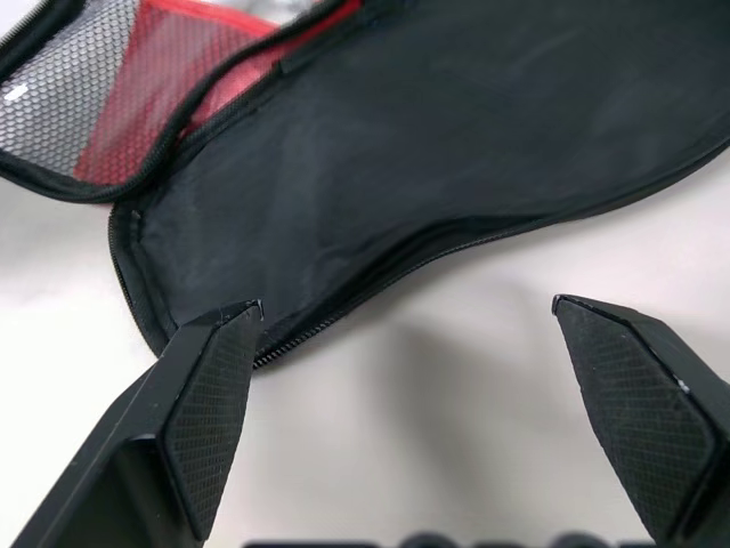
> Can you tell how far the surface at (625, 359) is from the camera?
Approximately 7.7 centimetres.
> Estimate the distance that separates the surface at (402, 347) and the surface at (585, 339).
Approximately 5.4 centimetres.
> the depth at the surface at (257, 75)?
Approximately 18.4 centimetres.
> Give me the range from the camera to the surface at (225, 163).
Approximately 17.7 centimetres.
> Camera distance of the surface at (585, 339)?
Approximately 9.2 centimetres.
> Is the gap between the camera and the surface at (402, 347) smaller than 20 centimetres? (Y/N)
Y.
